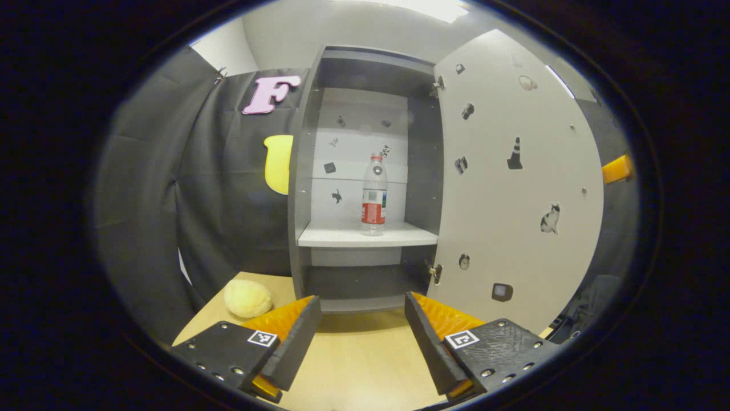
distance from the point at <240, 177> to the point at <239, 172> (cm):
2.9
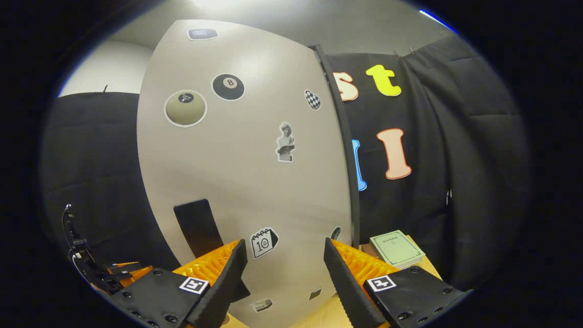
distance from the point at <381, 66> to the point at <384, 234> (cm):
116.3
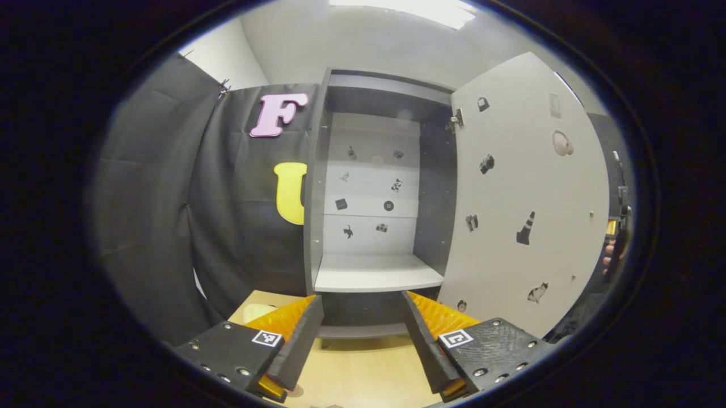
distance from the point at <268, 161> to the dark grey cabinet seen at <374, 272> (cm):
72.1
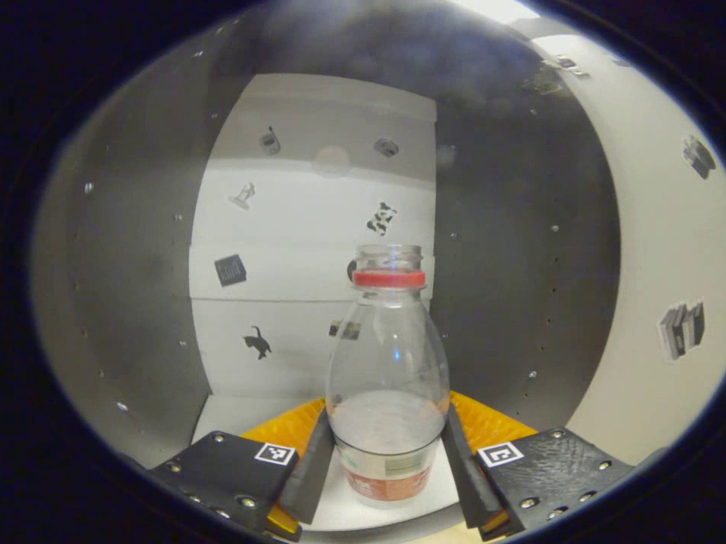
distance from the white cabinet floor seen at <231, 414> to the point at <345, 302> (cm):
24.7
